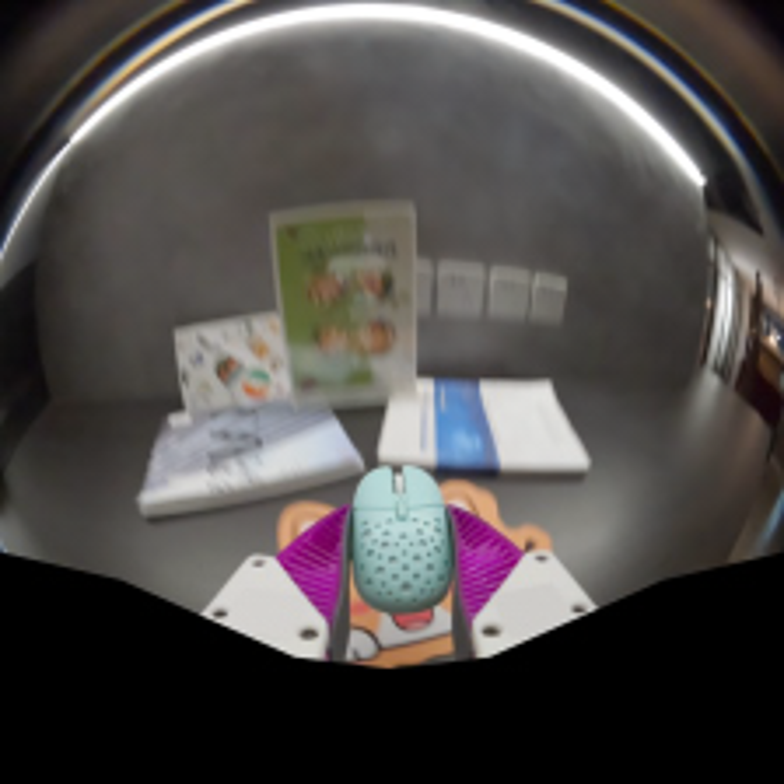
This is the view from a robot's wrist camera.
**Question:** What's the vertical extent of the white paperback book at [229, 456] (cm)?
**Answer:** 1.9 centimeters

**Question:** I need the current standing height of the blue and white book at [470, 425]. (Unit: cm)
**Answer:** 2.8 centimeters

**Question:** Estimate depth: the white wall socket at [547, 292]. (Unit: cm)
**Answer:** 55.4 centimeters

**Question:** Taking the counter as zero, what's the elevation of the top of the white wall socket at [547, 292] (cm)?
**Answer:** 23.2 centimeters

